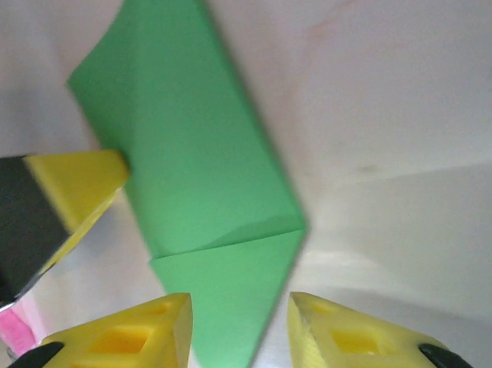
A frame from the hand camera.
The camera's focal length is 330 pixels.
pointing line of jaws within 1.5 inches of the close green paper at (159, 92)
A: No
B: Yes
A
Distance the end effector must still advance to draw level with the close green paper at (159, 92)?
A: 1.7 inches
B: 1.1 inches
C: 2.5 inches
C
